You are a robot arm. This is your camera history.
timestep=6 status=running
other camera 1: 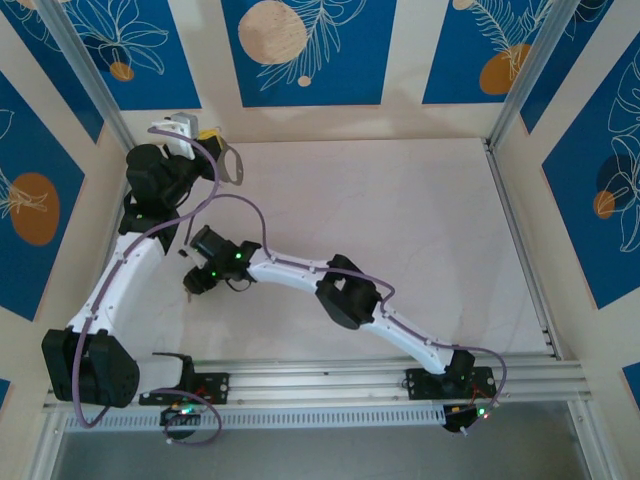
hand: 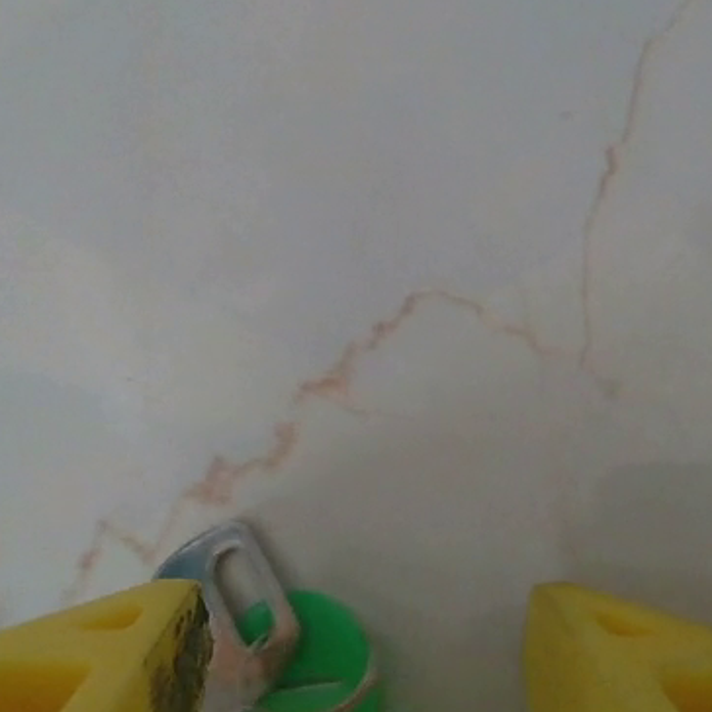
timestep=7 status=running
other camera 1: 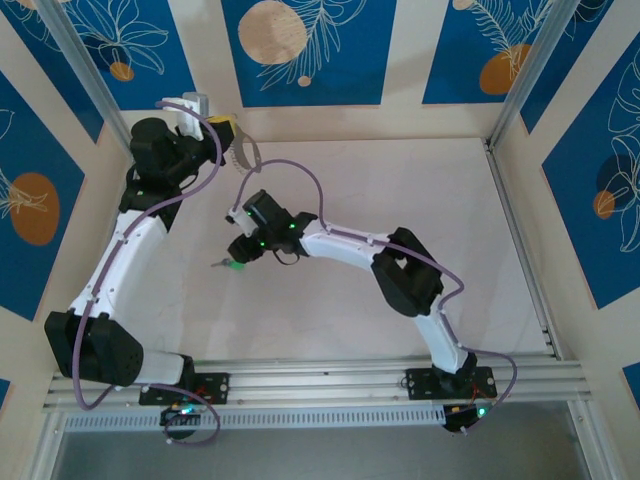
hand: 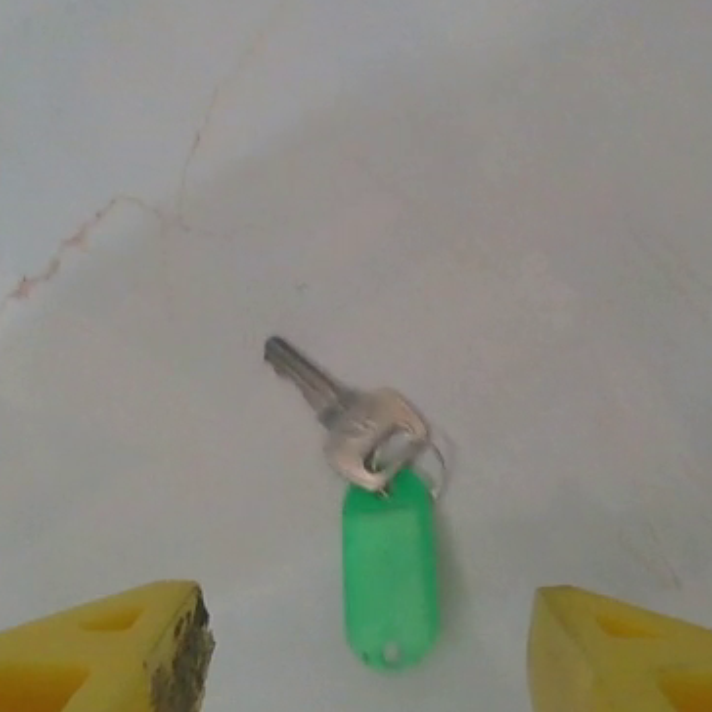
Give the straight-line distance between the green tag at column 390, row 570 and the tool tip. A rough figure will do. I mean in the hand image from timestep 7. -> 88mm
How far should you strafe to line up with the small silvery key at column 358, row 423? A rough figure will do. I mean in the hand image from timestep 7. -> 2mm to the left
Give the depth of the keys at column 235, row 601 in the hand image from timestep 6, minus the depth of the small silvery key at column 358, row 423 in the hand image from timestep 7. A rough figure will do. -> -94mm
